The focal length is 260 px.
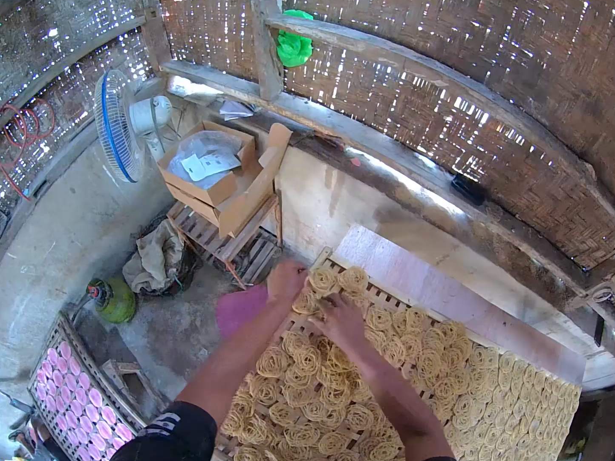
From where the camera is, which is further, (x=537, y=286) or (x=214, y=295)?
(x=214, y=295)

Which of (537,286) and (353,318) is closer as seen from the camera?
(353,318)

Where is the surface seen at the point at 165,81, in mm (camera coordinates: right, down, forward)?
(-646, -660, 909)

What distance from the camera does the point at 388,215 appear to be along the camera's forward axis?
2.576 ft

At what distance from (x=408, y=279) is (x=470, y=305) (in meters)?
0.215

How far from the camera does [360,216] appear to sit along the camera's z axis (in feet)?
2.840

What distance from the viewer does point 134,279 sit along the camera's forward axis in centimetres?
114.7

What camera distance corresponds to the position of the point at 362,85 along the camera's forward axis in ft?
2.094

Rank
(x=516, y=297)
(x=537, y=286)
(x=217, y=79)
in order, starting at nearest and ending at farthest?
(x=537, y=286)
(x=516, y=297)
(x=217, y=79)

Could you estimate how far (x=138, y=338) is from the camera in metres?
1.087

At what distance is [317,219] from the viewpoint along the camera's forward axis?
1052mm

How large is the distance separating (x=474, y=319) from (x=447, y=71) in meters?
0.639

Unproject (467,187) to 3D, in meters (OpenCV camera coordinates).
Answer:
(0.448, -0.115, 0.626)

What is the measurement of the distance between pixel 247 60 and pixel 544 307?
4.365ft

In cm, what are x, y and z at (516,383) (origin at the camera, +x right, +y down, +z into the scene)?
(59.0, 45.1, 46.8)

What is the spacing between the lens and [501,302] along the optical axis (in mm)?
709

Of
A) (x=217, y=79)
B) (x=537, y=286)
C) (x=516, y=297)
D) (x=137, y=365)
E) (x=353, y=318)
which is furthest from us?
(x=137, y=365)

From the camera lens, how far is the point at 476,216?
62.6 centimetres

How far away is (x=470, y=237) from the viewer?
684 mm

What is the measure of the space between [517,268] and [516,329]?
0.200 metres

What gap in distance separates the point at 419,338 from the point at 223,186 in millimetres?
700

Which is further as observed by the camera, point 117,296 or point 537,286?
point 117,296

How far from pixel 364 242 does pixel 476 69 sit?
54.3 cm
